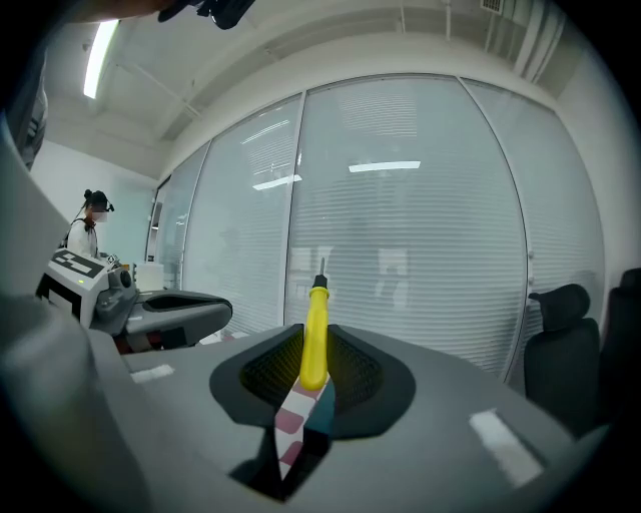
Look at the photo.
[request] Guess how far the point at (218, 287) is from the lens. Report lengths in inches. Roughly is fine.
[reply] 32in
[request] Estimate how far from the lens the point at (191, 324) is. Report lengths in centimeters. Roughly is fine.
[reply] 9cm
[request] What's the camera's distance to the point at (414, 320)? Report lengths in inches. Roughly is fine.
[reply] 19in
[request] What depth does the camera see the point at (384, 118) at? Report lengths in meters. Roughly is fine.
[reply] 0.57m
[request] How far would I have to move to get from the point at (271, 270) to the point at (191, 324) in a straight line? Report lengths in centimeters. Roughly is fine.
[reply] 63cm
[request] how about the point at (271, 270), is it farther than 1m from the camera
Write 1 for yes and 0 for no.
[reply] 0
